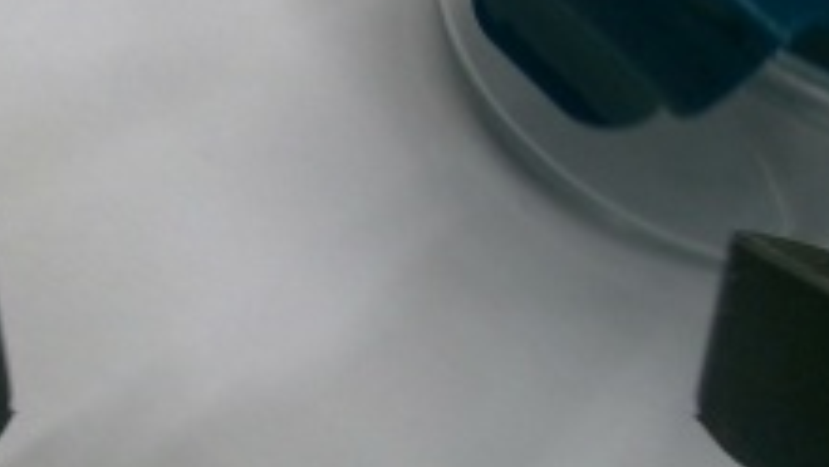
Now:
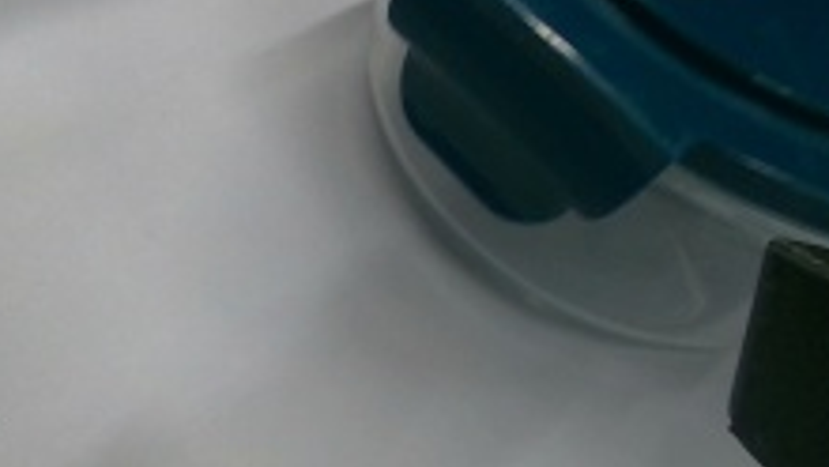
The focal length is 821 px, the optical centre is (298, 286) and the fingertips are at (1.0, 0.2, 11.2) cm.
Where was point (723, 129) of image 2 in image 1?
out of view
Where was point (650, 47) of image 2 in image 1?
out of view
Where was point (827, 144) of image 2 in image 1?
out of view
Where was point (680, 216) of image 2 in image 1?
[789, 111]
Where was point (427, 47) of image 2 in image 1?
out of view
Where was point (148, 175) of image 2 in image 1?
[203, 100]
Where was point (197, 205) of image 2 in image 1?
[254, 130]
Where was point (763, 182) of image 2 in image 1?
out of view
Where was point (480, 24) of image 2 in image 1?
out of view
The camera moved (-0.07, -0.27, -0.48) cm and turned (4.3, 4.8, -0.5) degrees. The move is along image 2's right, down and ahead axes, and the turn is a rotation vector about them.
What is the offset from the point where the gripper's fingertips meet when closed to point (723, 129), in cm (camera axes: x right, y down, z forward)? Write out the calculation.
Same point in image 1: out of view, so can't triangulate
Depth ≈ 11.7 cm
Right of the camera = (x − centre x) × depth ÷ focal length = (723 − 298) × 11.7 ÷ 821 = 6.1 cm
Down from the camera = (y − centre y) × depth ÷ focal length = (129 − 286) × 11.7 ÷ 821 = -2.2 cm
Offset = (right, down, depth) − fingertips = (6.1, -2.2, 11.7) − (1.0, 0.2, 11.2) = (5.1, -2.4, 0.5) cm
Between the fingers? no
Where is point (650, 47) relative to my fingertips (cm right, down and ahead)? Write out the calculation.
Same point in image 1: out of view, so can't triangulate
Depth ≈ 12.3 cm
Right of the camera = (x − centre x) × depth ÷ focal length = (650 − 298) × 12.3 ÷ 821 = 5.3 cm
Down from the camera = (y − centre y) × depth ÷ focal length = (47 − 286) × 12.3 ÷ 821 = -3.6 cm
Offset = (right, down, depth) − fingertips = (5.3, -3.6, 12.3) − (1.0, 0.2, 11.2) = (4.3, -3.8, 1.1) cm
Between the fingers? no
